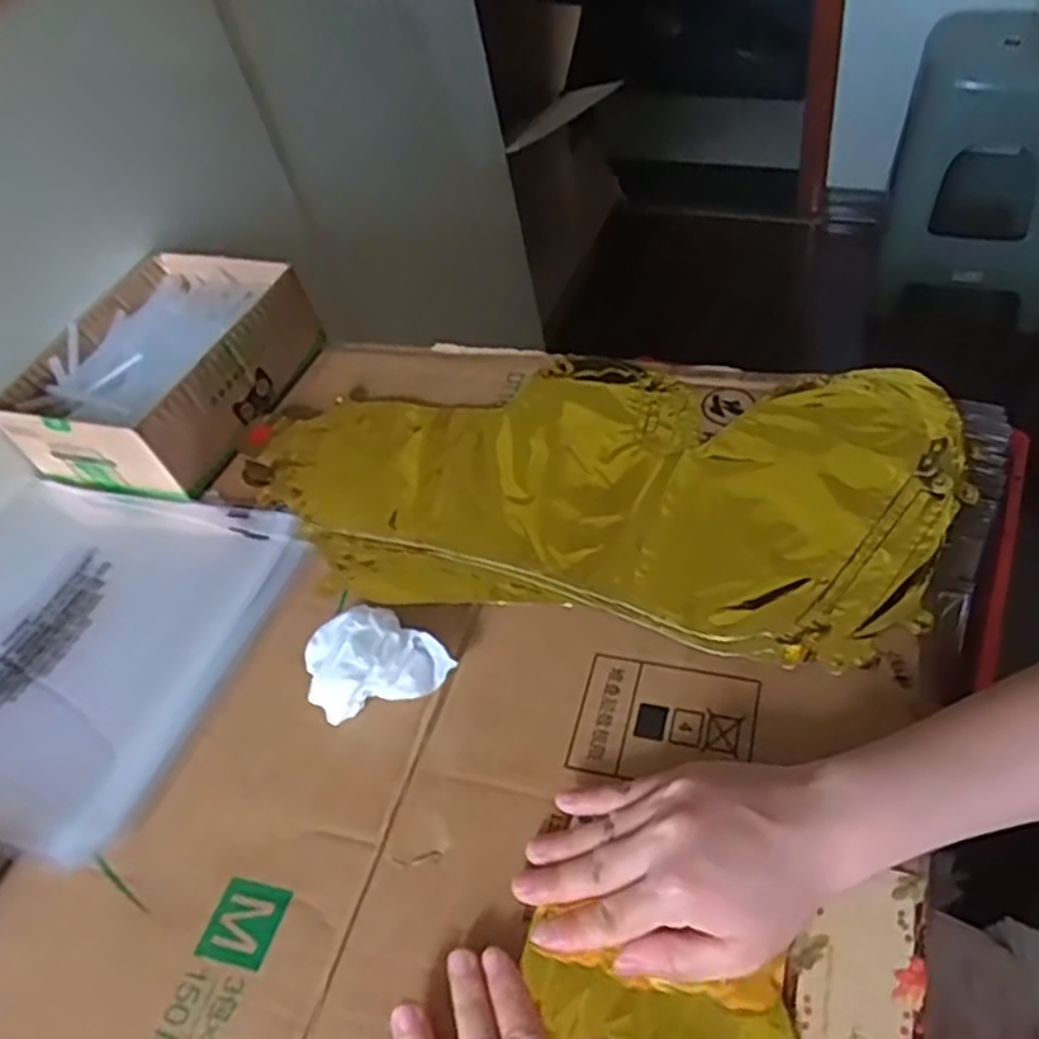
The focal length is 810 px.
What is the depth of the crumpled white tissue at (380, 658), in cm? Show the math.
Endpoints: (308, 699), (449, 652)
Real size ≈ 8.0 cm
Apparent size = sqrt((449 - 308)^2 + (699 - 652)^2) = 149 px
Distance from the camera = focal length * real size / apparent size = 810 * 8.0 / 149 = 43.5 cm
